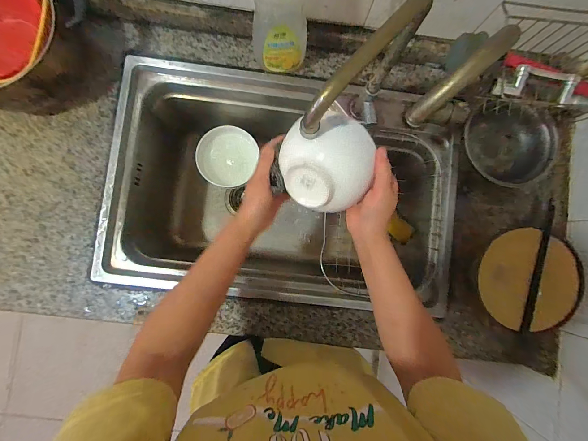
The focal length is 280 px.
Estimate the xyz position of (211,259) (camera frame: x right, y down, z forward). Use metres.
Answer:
(-0.109, 0.051, 0.370)

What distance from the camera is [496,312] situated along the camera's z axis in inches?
19.32

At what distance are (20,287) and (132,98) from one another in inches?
16.66

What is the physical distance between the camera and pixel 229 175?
2.330 feet

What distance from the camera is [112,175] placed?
0.54 metres

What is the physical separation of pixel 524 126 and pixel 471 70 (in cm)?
39.8

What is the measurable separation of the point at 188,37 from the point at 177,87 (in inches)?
3.91

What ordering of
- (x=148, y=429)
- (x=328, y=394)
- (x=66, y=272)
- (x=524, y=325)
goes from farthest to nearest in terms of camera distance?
(x=66, y=272), (x=524, y=325), (x=328, y=394), (x=148, y=429)

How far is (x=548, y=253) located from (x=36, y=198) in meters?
0.93

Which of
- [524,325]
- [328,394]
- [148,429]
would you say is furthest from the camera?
[524,325]

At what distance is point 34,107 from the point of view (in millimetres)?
504

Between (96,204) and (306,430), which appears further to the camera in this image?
(96,204)

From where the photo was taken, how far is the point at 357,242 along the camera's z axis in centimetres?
38.5

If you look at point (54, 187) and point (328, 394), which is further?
point (54, 187)

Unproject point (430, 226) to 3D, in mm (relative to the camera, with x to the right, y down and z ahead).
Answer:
(287, 12, 586)

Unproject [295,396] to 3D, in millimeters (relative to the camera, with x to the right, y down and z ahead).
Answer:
(1, 206, 327)

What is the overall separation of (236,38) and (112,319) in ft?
2.00

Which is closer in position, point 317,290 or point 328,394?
point 328,394

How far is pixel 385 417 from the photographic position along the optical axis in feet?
0.94

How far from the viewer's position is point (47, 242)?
535 mm

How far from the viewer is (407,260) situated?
64.9cm

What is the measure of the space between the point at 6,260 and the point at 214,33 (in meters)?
0.60

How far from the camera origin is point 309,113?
0.952 feet
